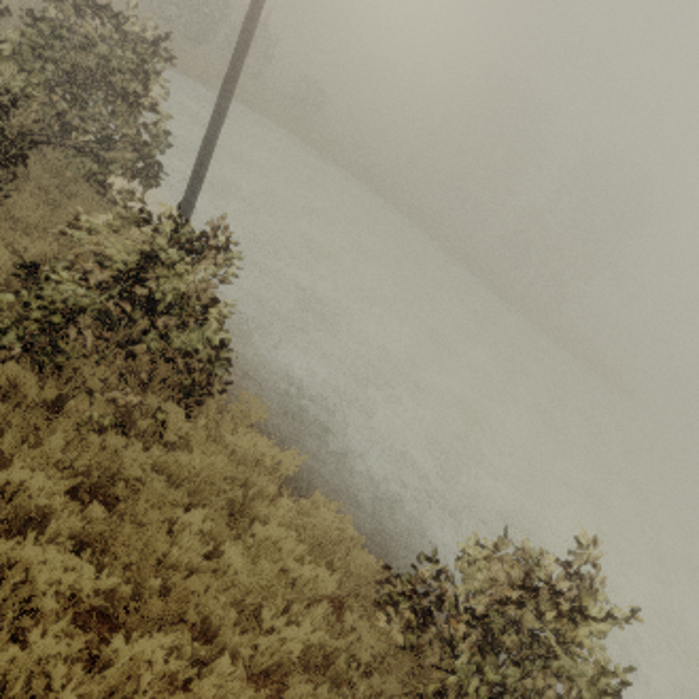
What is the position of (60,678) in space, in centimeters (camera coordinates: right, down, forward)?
(-187, 220, 497)

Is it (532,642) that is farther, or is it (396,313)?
(396,313)

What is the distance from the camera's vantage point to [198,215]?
16.0m

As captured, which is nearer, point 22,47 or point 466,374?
point 22,47

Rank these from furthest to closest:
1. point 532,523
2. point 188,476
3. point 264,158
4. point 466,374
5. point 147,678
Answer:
1. point 264,158
2. point 466,374
3. point 532,523
4. point 188,476
5. point 147,678

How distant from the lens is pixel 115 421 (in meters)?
7.38

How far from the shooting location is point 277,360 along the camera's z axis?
40.7 feet

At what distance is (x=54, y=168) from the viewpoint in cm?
1163

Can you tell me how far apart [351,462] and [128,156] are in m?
5.87

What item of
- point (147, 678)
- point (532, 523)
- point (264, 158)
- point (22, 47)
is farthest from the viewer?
point (264, 158)

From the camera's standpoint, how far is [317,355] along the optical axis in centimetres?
1401

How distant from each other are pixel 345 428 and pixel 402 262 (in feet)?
63.4

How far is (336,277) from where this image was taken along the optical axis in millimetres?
20432

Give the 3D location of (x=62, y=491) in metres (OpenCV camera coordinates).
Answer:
(-2.30, 1.18, 6.15)

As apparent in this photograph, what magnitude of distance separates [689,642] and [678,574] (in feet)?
16.7

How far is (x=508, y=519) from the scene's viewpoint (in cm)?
1386

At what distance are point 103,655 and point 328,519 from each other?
322cm

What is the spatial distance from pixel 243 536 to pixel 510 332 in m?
30.7

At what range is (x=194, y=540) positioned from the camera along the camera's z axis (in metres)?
6.74

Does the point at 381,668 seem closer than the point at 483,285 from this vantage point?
Yes
